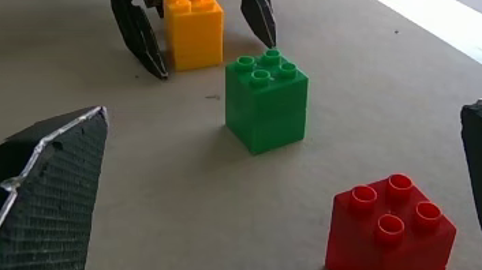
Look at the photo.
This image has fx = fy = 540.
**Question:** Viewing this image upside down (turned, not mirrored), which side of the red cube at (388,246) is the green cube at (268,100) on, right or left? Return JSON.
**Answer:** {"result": "right"}

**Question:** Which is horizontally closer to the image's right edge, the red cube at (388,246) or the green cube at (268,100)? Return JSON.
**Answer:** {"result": "the red cube"}

